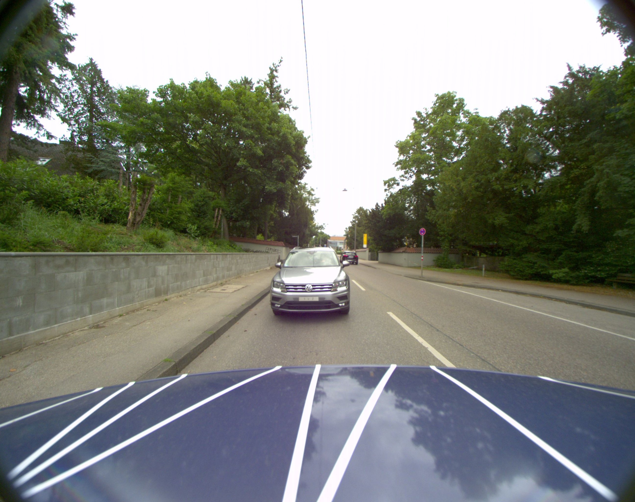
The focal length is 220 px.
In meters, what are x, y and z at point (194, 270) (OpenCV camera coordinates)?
(-3.91, 0.55, 6.99)

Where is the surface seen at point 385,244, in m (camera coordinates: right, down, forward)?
(7.80, -1.07, 26.01)

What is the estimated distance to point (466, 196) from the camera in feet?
42.8

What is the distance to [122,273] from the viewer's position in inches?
175

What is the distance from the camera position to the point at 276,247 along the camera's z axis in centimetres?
2336

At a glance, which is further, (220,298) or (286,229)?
(286,229)

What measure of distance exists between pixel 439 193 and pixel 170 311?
48.3ft

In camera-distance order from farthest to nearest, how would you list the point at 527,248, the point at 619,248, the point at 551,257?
1. the point at 527,248
2. the point at 551,257
3. the point at 619,248

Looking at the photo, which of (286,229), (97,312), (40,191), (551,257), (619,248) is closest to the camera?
(97,312)

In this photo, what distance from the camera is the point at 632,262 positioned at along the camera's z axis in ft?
30.2

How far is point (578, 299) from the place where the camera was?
8144mm

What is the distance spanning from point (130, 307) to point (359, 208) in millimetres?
60299

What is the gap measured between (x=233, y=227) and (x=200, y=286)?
16.8 m

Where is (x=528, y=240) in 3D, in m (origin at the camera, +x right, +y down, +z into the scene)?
(11.50, -0.72, 12.22)

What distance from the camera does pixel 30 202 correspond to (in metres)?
5.91

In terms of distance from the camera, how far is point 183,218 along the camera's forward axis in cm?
1026

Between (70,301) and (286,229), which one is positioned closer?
(70,301)

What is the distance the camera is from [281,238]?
79.3 ft

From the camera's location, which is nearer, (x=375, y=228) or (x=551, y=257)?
(x=551, y=257)

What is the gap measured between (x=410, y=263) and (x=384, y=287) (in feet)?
45.9

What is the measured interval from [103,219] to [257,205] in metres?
11.3

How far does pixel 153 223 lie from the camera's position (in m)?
9.78

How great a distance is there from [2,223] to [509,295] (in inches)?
588
